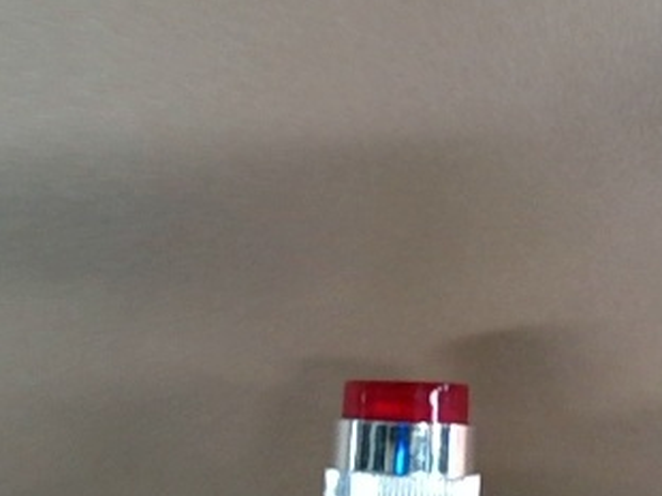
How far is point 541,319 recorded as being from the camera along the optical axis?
0.17m

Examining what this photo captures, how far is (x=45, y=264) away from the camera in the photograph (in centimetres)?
18.6

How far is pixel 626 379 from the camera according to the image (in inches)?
6.64

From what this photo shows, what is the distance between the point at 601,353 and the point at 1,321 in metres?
0.13

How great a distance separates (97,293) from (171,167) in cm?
3.3

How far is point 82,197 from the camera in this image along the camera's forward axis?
18.2 cm

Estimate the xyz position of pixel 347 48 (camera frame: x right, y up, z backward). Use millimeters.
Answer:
(3, 40, -165)

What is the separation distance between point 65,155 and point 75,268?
0.02m

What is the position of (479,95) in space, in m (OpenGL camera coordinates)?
(0.030, 0.030, -0.162)

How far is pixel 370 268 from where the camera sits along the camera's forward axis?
17.4 centimetres

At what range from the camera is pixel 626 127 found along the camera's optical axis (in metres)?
0.16

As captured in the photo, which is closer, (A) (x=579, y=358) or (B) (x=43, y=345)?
(A) (x=579, y=358)

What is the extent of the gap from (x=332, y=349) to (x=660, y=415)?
0.07 meters

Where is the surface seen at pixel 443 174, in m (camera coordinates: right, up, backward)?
(0.023, 0.015, -0.167)

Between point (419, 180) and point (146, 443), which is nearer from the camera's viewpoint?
point (419, 180)

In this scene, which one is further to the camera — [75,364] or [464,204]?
[75,364]

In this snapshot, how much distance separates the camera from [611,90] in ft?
0.51

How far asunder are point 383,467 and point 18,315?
93mm

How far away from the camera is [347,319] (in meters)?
0.18

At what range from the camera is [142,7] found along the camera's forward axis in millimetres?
170

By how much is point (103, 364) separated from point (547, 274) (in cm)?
9.8
